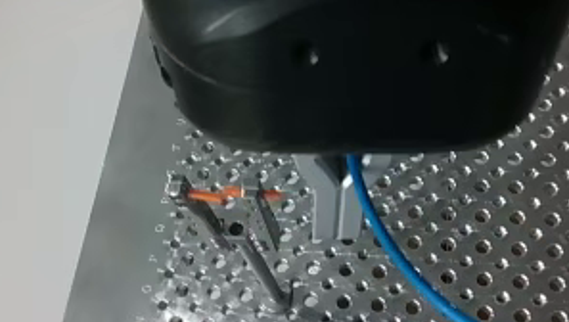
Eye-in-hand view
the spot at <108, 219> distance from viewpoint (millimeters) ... 392
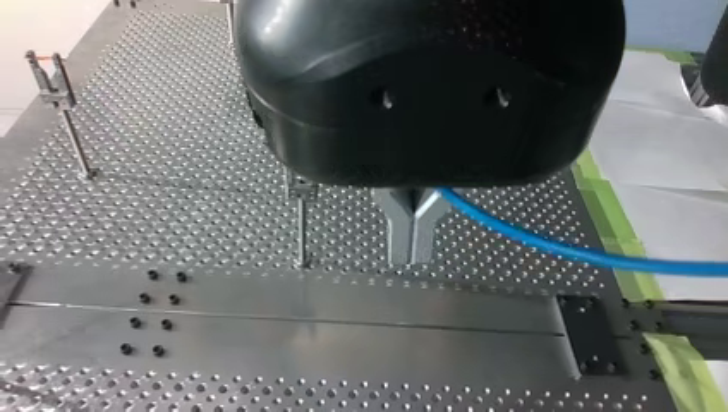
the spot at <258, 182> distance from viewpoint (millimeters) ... 688
